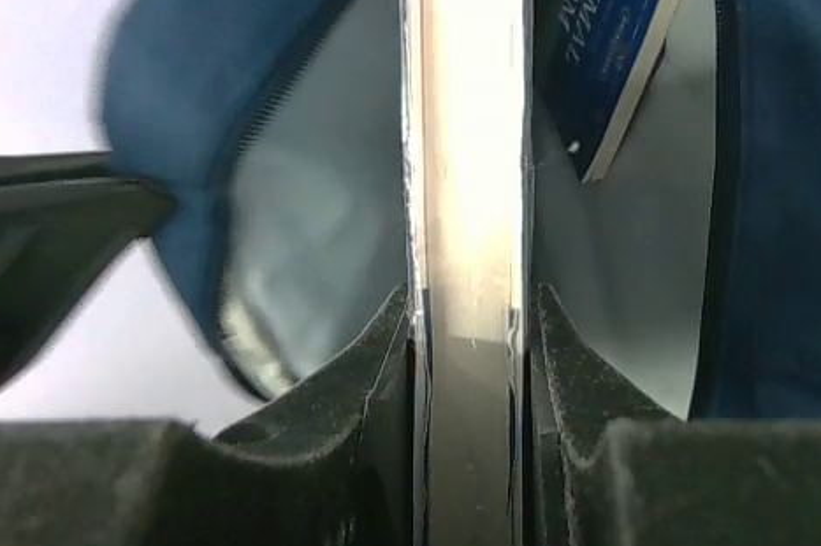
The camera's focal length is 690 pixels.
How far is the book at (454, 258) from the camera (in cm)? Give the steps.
Actual size ≈ 1.9 cm
Edges: (410, 259), (530, 258)
Apparent size = √((530 - 410)² + (259 - 258)²) = 120 px
Depth = focal length × actual size / apparent size = 690 × 1.9 / 120 = 10.9 cm
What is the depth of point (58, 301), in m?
0.21
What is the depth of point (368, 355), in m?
0.10
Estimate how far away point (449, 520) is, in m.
0.11
